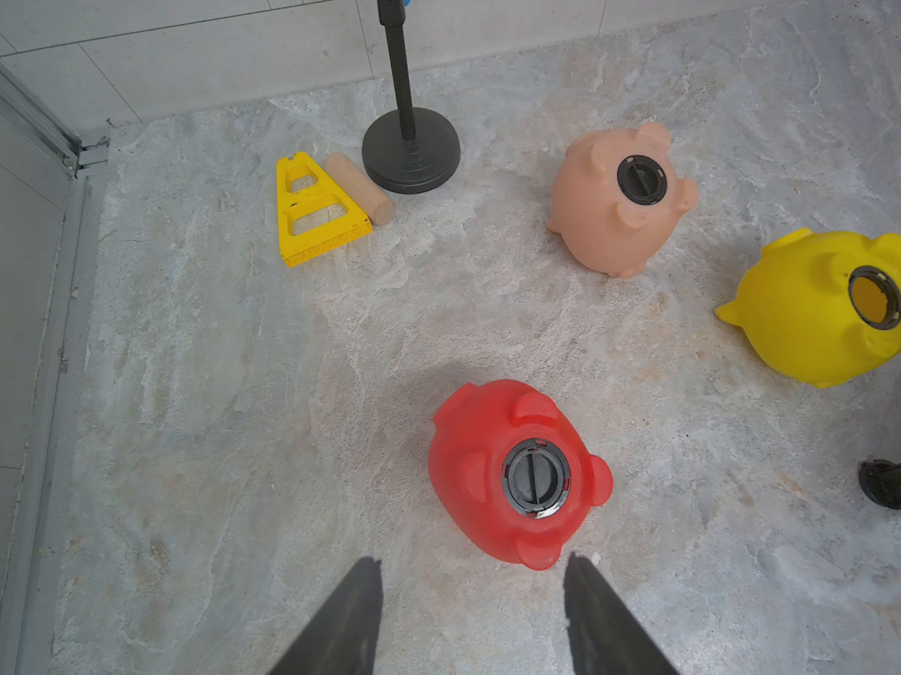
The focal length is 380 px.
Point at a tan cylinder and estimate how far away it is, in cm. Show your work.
Location: (342, 170)
Edges: (330, 154), (390, 221)
Span in the image = sqrt((390 - 330)^2 + (221 - 154)^2) = 90 px
Real span: about 10.0 cm
Distance from the camera = focal length * real span / span in the image = 380 * 10.0 / 90 = 42.2 cm
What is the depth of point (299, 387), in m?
0.34
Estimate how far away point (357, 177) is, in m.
0.40
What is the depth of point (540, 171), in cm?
43.0
